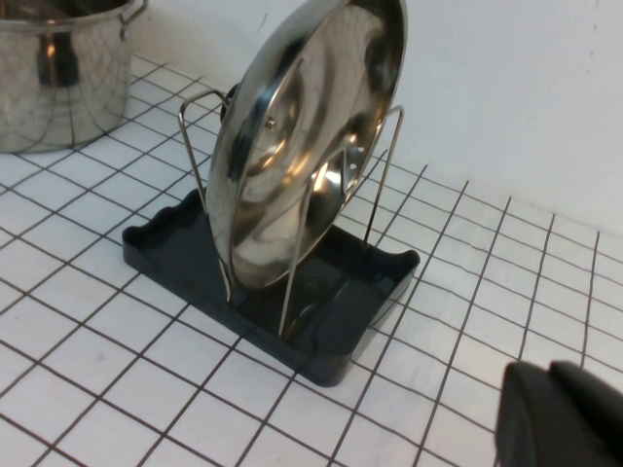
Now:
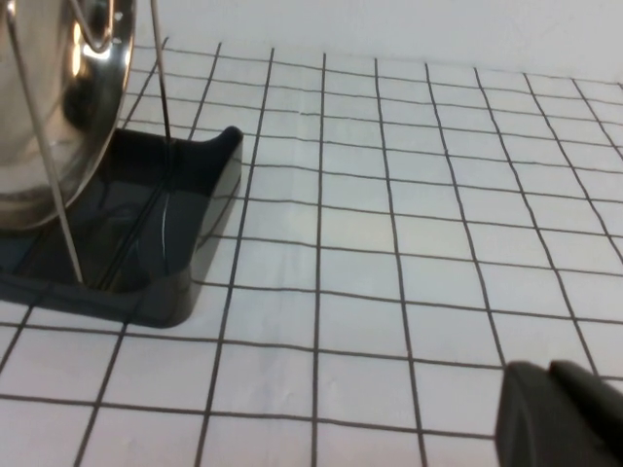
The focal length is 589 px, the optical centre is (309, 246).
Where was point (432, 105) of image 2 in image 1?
[590, 273]
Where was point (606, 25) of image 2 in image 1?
out of view
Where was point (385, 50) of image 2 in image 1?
[566, 210]
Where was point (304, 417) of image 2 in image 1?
out of view
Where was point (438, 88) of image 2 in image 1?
[602, 258]
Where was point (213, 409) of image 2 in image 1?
[336, 458]
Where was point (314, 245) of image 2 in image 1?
[446, 363]
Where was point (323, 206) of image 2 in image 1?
[464, 333]
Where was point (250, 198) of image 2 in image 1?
[409, 307]
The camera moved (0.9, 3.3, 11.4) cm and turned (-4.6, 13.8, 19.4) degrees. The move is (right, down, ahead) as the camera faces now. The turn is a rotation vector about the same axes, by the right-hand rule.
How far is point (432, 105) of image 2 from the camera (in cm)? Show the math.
In image 1: (590, 273)
Lens distortion: small
Corrected for the turn = (590, 273) rotated by (4.6, -13.8, -19.4) degrees = (420, 161)
Shift in y = 161 - 105 = 56 px
Pixels from centre = 161 - 246 = -85 px
Depth = (focal length × move down - pixels from centre × move ahead) / shift = (589 × 3.3 - (-85) × 11.4) / 56 = (1943.7 - (-969)) / 56 = 2912.7 / 56 = 52.0 cm
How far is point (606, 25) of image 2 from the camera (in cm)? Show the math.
In image 1: out of view, so can't triangulate
Depth by eye ≈ 55.4 cm
